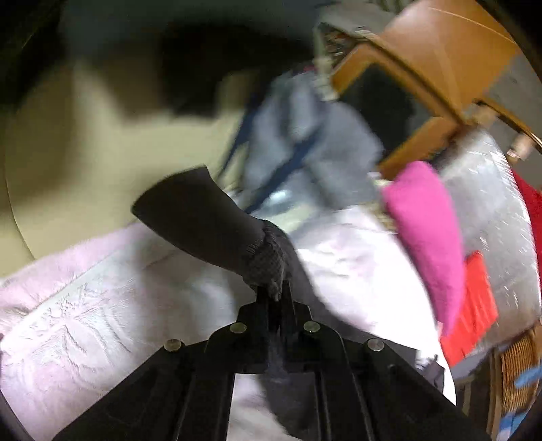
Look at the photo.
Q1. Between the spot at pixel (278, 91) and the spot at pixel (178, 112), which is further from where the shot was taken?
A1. The spot at pixel (278, 91), by depth.

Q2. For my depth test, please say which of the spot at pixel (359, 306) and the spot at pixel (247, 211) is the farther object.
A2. The spot at pixel (359, 306), by depth.

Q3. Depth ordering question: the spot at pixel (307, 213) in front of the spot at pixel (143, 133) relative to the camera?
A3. no

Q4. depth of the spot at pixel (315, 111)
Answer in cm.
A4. The camera is 22.9 cm from the spot at pixel (315, 111).

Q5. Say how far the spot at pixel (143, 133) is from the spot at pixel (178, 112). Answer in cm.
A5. Around 3.5 cm.

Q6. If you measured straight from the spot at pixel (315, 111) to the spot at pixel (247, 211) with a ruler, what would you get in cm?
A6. Approximately 15.7 cm.

